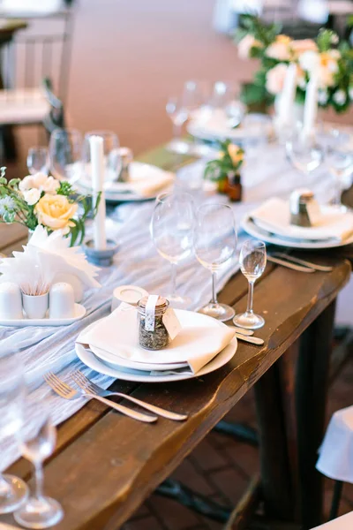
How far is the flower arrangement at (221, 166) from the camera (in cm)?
226.8
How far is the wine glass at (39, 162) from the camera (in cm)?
207.6
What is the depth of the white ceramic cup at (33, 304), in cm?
144.2
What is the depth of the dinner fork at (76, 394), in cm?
123.0
